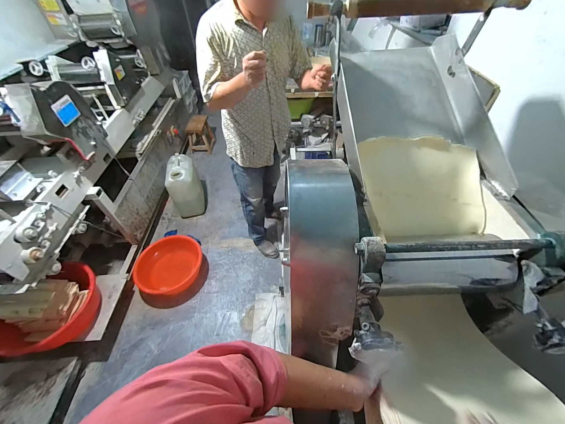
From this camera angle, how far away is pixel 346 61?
0.64 meters

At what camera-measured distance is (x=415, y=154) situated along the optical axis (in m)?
0.55

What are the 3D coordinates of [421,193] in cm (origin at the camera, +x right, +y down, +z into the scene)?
(31.2, -4.0, 54.3)

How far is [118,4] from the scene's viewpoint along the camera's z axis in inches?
62.25

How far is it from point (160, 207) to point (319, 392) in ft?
5.99

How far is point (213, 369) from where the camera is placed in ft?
0.88

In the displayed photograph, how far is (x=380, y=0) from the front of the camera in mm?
484

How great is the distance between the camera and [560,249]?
0.39 meters

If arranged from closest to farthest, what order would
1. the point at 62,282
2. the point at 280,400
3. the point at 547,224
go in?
the point at 280,400, the point at 547,224, the point at 62,282

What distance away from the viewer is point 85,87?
1.55 meters

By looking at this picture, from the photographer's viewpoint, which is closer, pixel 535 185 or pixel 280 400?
pixel 280 400

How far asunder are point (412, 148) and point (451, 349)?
445 mm

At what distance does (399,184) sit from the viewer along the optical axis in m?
0.54

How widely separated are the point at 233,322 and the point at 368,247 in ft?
4.05

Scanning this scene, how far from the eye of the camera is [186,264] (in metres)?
1.55

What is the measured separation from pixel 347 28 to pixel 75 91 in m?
2.03

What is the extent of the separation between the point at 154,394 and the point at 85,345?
1518 mm

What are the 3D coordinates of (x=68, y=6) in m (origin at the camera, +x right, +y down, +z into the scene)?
(-1.399, -1.339, 1.581)

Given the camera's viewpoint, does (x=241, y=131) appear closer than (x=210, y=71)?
No

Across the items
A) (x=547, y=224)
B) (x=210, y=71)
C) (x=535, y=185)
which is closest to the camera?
(x=547, y=224)

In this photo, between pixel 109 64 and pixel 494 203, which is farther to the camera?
pixel 109 64

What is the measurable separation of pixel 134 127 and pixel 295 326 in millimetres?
1856

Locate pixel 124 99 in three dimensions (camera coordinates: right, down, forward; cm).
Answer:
(-102.6, -72.9, 157.5)
